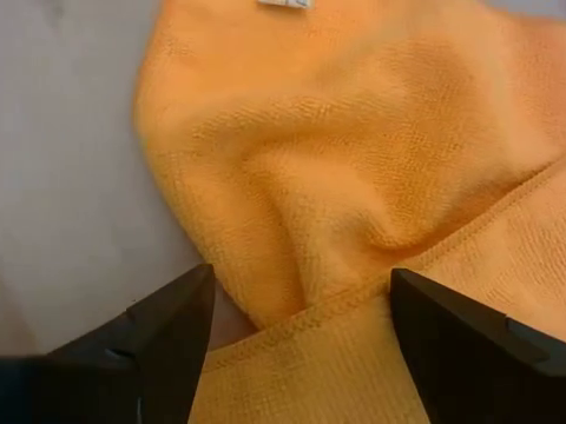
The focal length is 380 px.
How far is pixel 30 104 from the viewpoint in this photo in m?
0.12

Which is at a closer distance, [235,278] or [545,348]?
[545,348]

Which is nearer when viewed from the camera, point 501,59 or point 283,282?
point 283,282

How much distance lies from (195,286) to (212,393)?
0.133 feet

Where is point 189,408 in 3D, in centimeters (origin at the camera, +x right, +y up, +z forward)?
(-2.1, -4.4, 8.3)

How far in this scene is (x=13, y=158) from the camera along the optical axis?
11.6cm

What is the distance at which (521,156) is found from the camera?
5.75 inches

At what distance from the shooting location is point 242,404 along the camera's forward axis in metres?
0.11

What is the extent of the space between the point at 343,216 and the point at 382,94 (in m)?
0.05

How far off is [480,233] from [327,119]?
6.4cm

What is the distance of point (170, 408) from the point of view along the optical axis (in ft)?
0.23

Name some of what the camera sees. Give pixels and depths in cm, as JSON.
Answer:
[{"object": "orange towel", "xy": [291, 283], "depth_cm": 12.3}]

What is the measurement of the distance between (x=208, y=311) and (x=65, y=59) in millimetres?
99

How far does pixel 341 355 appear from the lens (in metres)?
0.11

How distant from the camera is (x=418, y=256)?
12.1 centimetres

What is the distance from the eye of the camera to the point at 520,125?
5.98 inches

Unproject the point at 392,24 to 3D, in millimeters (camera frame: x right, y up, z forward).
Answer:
(42, 73, 149)

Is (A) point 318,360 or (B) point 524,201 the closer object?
(A) point 318,360
